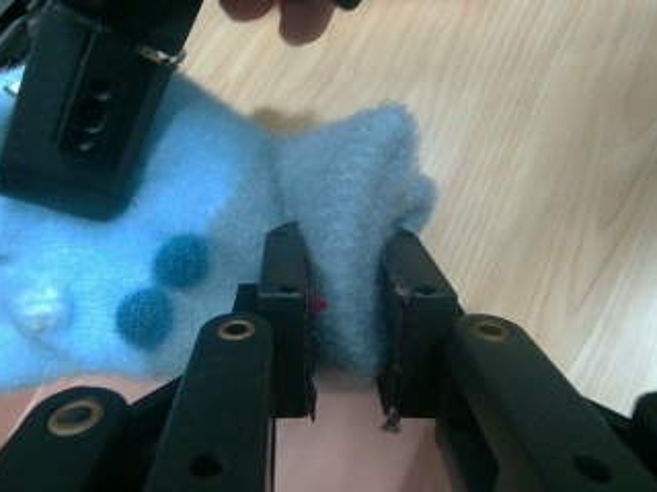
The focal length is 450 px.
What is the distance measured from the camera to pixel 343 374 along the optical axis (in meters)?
0.09

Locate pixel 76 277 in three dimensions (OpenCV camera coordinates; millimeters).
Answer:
(-66, 8, 111)

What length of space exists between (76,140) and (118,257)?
4.2cm

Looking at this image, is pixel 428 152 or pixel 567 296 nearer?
pixel 567 296

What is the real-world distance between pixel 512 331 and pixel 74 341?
10.4 cm

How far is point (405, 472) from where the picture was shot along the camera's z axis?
208mm

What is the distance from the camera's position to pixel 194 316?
0.10m

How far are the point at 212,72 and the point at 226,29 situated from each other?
0.171 ft

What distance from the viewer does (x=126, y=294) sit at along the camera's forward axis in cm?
11.2

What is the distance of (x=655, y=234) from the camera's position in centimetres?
22.9

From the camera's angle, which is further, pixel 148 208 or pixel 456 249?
pixel 456 249

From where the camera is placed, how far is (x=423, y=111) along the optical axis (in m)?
0.30

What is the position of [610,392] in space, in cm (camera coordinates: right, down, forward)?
(12.4, 6.5, 20.5)

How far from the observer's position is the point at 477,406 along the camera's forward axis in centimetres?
6.4

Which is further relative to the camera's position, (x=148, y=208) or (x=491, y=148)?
(x=491, y=148)

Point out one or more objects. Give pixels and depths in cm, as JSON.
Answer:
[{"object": "blue glove", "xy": [169, 206], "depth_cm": 10.2}]

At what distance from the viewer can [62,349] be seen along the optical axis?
0.11 meters

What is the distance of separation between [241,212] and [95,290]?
0.05 metres
